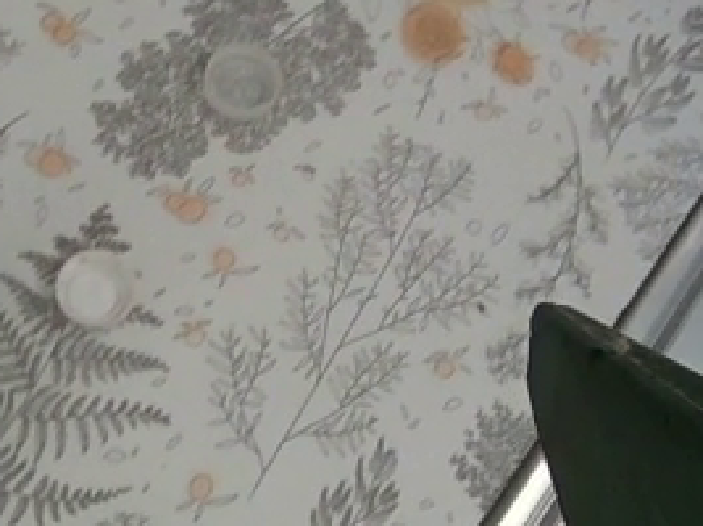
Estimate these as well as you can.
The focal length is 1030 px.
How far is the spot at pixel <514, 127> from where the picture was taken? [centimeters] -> 46.5 cm
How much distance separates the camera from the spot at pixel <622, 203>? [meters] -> 0.465 m
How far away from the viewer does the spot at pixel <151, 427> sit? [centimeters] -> 38.4 cm
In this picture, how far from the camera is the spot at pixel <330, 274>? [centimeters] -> 42.1 cm
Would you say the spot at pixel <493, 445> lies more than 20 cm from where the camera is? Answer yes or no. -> yes
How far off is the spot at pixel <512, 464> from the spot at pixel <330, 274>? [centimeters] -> 10.1 cm
